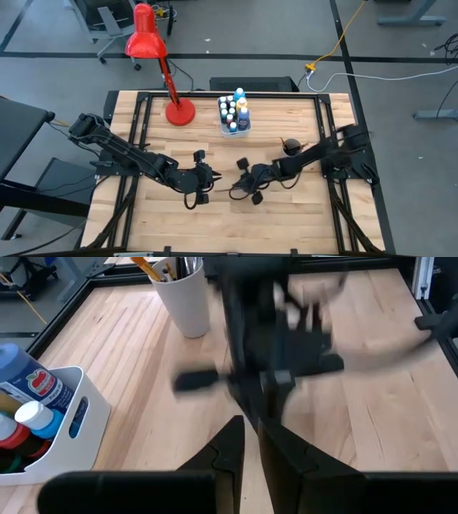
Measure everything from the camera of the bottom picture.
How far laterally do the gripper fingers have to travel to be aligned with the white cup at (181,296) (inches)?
3.5 in to the left, roughly.
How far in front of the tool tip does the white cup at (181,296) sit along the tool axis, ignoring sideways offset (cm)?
Roughly 29.6 cm.
